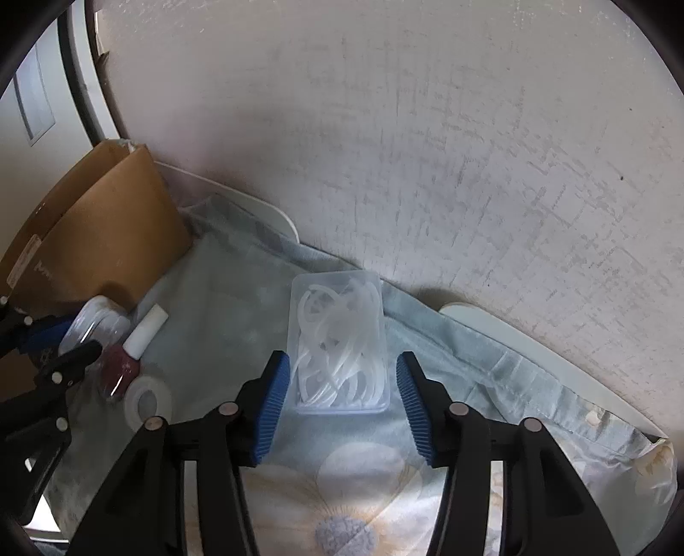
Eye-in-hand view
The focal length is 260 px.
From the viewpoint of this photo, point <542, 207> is 95 mm away.
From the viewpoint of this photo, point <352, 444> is 147 mm away.
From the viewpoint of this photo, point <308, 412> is 154 mm away.
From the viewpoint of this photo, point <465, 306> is 164 mm away.
